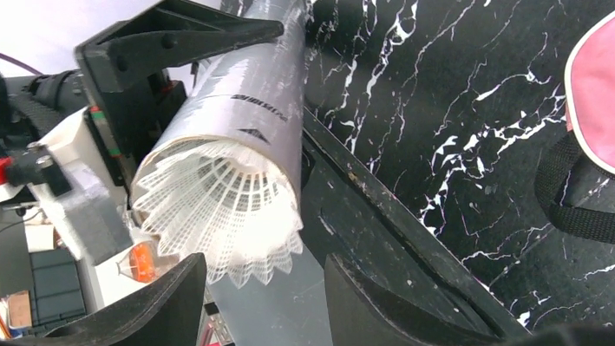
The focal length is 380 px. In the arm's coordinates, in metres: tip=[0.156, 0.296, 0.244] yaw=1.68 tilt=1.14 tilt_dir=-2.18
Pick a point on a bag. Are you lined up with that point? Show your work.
Bag: pixel (598, 139)
Going straight down, the gripper lands at: (542, 203)
Gap right in the picture ~ 0.031 m
Gap up in the picture ~ 0.047 m
Picture right, in the arm's axes = (cos(yaw), sin(yaw)) = (cos(1.68), sin(1.68)) = (-0.109, 0.994)
Picture up, in the arm's axes = (-sin(yaw), cos(yaw)) = (-0.994, -0.109)
Move = gap right * picture right + gap up * picture up = 0.031 * (-0.109, 0.994) + 0.047 * (-0.994, -0.109) = (-0.050, 0.026) m
Goal = tip + move = (0.156, 0.296) + (-0.050, 0.026) = (0.106, 0.322) m
Length of the move = sqrt((-0.050)**2 + 0.026**2) = 0.056 m
Lined up (within 0.02 m)? 0.056 >= 0.02, so no
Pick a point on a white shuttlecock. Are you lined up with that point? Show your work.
White shuttlecock: pixel (218, 204)
Going straight down, the gripper lands at: (542, 203)
Gap right in the picture ~ -0.031 m
Gap up in the picture ~ 0.019 m
Picture right, in the arm's axes = (cos(yaw), sin(yaw)) = (cos(1.68), sin(1.68)) = (-0.109, 0.994)
Picture up, in the arm's axes = (-sin(yaw), cos(yaw)) = (-0.994, -0.109)
Move = gap right * picture right + gap up * picture up = -0.031 * (-0.109, 0.994) + 0.019 * (-0.994, -0.109) = (-0.016, -0.033) m
Goal = tip + move = (0.156, 0.296) + (-0.016, -0.033) = (0.140, 0.263) m
Length of the move = sqrt((-0.016)**2 + (-0.033)**2) = 0.037 m
Lined up (within 0.02 m)? 0.037 >= 0.02, so no
